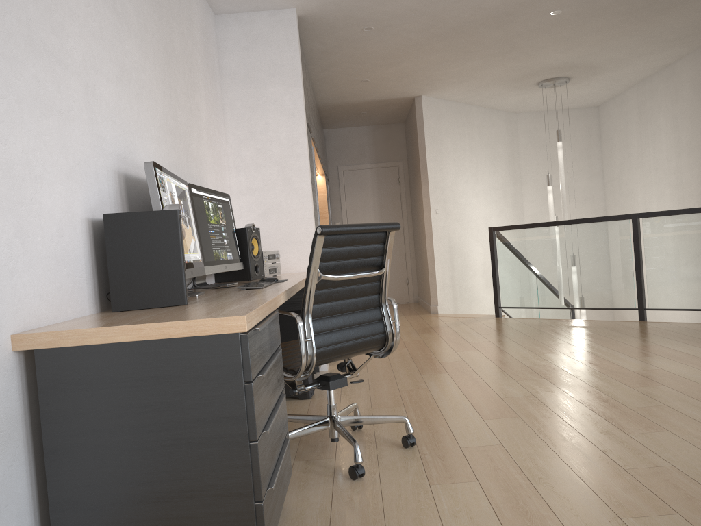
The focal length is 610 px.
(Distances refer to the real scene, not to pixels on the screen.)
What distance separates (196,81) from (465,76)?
3.88m

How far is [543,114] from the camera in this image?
9.05 meters

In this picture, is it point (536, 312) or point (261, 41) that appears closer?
point (261, 41)

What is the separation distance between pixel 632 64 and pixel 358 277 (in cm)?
583

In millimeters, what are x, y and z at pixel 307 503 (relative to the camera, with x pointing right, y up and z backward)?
(-155, -860, -2169)

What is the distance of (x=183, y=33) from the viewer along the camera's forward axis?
353 cm

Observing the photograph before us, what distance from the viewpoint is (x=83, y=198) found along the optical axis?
201 cm

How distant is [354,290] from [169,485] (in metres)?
1.22

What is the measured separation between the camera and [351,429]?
3.02 meters

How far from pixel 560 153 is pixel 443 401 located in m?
4.72

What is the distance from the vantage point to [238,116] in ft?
14.8

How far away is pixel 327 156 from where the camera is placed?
29.8ft

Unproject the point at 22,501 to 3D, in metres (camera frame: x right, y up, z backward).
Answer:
(-0.82, -0.60, -1.52)

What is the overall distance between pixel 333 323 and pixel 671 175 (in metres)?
6.19

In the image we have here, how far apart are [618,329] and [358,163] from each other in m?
4.86

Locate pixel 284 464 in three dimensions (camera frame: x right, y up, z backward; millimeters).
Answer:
(-216, -658, -1988)

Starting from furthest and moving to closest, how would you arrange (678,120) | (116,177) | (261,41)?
(678,120) → (261,41) → (116,177)

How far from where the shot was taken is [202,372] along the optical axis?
1.53m

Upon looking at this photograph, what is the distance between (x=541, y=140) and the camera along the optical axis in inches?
357

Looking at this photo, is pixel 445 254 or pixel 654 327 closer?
pixel 654 327

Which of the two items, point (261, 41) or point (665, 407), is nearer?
point (665, 407)

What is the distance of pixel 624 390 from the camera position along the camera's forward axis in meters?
3.31

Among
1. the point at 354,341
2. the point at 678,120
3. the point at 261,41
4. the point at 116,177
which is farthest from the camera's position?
the point at 678,120
